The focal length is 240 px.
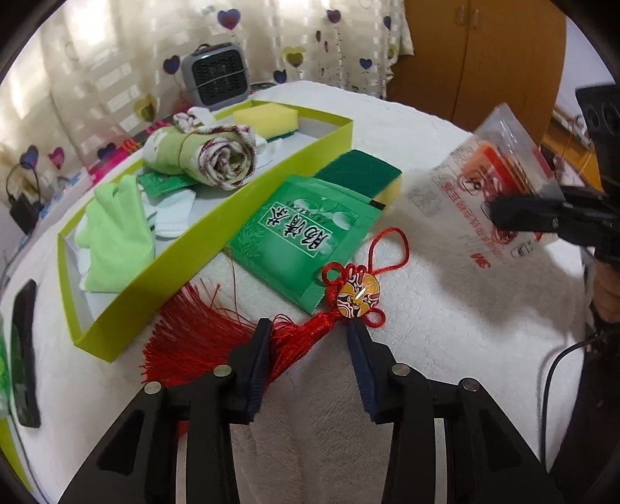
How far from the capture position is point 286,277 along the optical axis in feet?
0.419

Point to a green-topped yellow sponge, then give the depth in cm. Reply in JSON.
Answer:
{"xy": [364, 175], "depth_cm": 15.1}

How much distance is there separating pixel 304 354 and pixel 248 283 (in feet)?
0.177

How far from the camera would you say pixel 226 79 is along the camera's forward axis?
31.6 cm

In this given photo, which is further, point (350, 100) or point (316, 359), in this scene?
point (350, 100)

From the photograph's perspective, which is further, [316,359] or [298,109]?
[298,109]

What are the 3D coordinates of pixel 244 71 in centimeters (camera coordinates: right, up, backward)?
(-12.0, 35.2, -32.2)

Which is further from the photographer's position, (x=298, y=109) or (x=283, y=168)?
(x=298, y=109)

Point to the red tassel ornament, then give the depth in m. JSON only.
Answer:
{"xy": [296, 342], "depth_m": 0.109}

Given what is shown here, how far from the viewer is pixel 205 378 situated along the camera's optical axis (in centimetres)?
7.1

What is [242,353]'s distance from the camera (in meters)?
0.088

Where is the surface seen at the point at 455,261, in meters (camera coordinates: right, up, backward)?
(0.101, 0.001, -0.143)

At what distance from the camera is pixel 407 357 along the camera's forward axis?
11.1 centimetres

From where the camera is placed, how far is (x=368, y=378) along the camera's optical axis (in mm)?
77

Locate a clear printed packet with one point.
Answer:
(476, 186)

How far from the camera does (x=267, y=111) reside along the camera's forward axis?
0.707ft

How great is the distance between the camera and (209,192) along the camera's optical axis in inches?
7.00

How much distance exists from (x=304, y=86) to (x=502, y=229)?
0.444 meters

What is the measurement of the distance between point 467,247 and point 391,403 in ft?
0.354

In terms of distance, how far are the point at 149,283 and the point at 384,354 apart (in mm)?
121

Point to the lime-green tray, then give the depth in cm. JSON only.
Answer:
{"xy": [217, 228], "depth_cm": 13.2}
